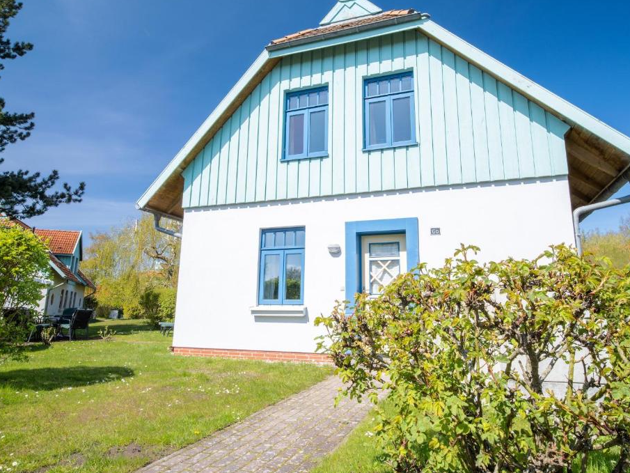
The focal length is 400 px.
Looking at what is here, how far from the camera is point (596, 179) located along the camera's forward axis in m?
8.84

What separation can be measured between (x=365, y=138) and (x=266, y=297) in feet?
14.2

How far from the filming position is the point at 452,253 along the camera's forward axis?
26.2 feet

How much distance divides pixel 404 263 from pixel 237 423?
5.01m

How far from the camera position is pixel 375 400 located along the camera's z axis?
268 centimetres

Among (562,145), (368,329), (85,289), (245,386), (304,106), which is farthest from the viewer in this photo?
(85,289)

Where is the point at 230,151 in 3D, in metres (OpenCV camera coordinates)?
(-2.18, -2.19, 10.29)

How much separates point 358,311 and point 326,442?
188cm

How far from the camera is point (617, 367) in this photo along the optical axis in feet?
6.71

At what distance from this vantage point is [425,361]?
239 cm

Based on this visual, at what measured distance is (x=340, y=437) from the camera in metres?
4.17

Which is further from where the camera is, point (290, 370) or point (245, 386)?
point (290, 370)

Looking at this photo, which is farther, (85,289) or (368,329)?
(85,289)

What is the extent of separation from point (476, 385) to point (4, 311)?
740 cm

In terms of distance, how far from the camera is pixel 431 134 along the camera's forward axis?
27.9ft

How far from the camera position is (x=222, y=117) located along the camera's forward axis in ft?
33.5

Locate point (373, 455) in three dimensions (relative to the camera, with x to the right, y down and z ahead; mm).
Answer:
(511, 1900, 3508)

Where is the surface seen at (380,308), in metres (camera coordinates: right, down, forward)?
(0.46, 0.50, 2.77)

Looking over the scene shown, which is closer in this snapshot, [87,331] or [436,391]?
[436,391]

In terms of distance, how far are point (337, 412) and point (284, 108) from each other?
7384mm

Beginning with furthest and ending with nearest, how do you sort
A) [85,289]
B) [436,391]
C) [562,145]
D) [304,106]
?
[85,289], [304,106], [562,145], [436,391]

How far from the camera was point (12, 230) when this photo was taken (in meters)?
6.59

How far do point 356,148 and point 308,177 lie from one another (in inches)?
50.9
